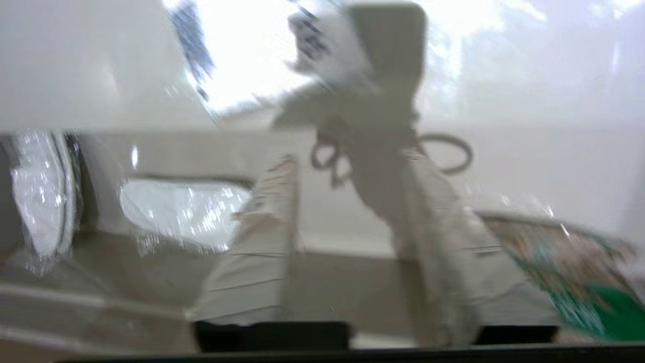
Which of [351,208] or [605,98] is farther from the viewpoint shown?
[351,208]

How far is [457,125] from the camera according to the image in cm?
37.3

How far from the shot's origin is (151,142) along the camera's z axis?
20.01 inches

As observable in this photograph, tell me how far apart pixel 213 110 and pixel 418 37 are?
0.916 feet

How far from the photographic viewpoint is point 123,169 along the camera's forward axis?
55.1cm

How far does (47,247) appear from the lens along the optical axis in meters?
0.548

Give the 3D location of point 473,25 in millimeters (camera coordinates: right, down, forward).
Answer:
(149, -157, 327)

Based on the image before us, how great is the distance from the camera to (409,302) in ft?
1.397

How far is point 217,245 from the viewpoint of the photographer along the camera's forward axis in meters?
0.496

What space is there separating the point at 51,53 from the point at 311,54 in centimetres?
39.4

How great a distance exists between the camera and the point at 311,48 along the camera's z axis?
37.8 centimetres

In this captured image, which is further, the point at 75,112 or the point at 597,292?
the point at 75,112

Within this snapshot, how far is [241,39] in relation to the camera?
1.291 ft

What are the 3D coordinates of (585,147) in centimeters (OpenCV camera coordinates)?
(27.8, -3.6, 34.7)

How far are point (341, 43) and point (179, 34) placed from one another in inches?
8.25

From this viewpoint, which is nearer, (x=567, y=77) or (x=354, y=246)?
(x=567, y=77)

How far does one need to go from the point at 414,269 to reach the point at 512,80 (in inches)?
10.71

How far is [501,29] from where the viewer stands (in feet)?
1.057

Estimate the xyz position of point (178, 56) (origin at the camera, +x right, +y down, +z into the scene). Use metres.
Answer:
(-0.191, -0.164, 0.426)

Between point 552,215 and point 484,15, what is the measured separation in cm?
24.2

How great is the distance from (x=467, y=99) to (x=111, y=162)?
21.84 inches
